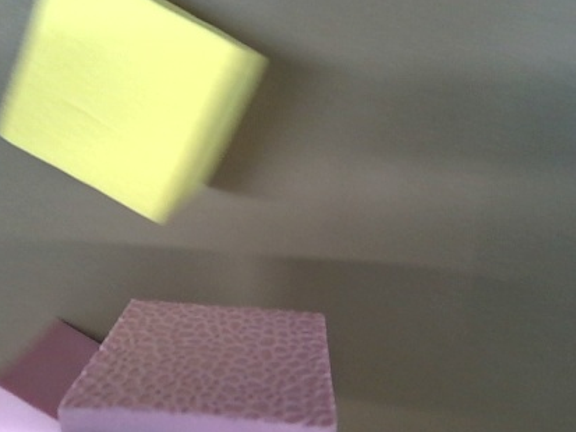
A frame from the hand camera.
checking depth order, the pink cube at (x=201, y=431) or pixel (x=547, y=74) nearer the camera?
the pink cube at (x=201, y=431)
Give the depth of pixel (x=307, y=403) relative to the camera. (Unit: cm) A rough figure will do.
12 cm
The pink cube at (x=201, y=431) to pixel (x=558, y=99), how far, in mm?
185 mm
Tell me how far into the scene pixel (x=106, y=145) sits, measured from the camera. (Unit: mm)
167 mm
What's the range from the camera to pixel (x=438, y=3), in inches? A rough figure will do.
8 in
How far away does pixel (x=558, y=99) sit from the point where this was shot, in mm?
219 mm
